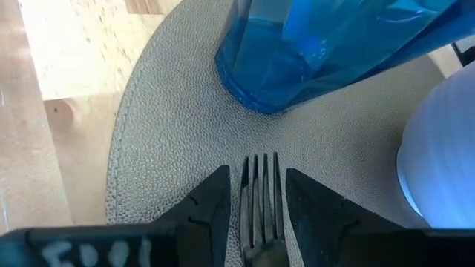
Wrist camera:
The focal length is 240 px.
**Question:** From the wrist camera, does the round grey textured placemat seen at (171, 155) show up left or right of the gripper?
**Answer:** Left

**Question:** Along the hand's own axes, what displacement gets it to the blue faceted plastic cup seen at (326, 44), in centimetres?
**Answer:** Right: 2.2 centimetres, then up: 5.7 centimetres, then back: 0.0 centimetres

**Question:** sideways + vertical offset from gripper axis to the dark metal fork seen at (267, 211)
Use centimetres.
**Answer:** Right: 0.4 centimetres, then down: 2.4 centimetres

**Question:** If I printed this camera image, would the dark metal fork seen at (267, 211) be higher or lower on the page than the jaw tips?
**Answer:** Lower

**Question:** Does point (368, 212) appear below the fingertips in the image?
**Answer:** Yes

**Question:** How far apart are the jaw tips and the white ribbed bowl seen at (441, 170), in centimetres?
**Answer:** Around 10.4 centimetres

